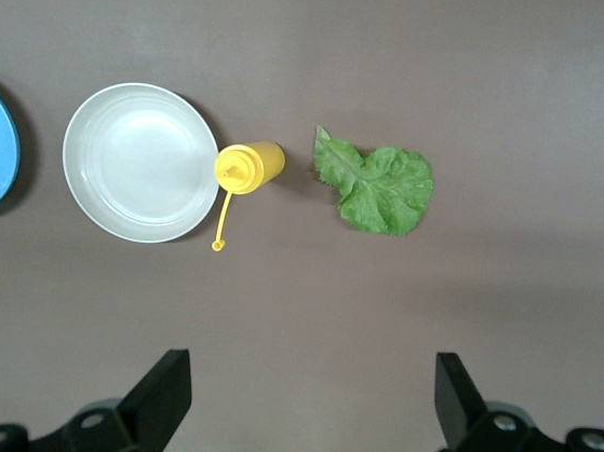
which direction does the yellow squeeze bottle near column 250, row 165 need to go to line up with the gripper, right or left as seen in the picture? right
In what sideways direction, relative to this photo, does the green lettuce leaf near column 376, row 190 have to be moved to line up with the gripper? left
For the gripper to move toward the green lettuce leaf near column 376, row 190, is the correct image-space direction up or down? up
